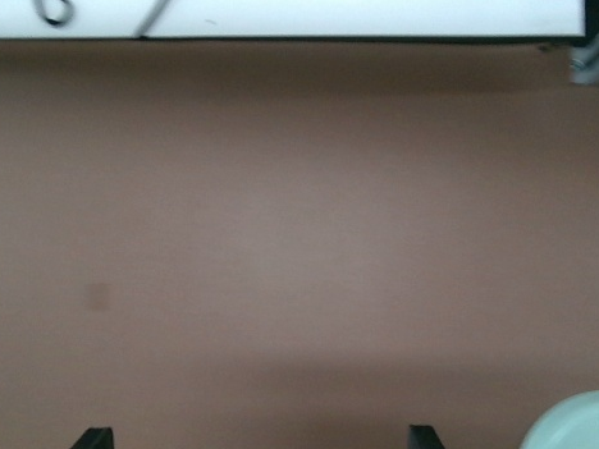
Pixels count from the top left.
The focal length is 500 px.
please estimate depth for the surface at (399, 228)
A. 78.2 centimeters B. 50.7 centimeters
B
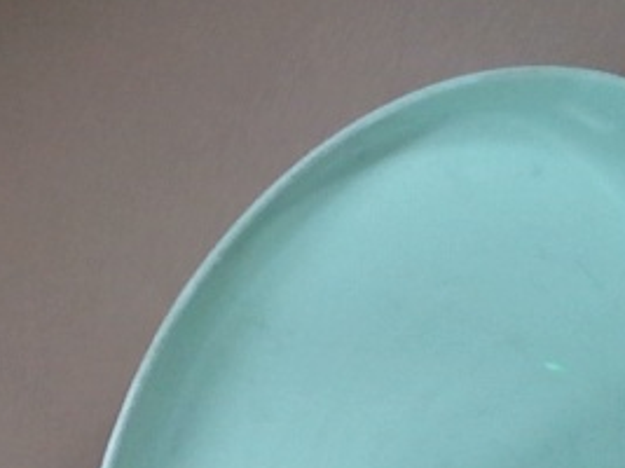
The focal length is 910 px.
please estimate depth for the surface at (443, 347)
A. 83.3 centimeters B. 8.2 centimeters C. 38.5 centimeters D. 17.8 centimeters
D
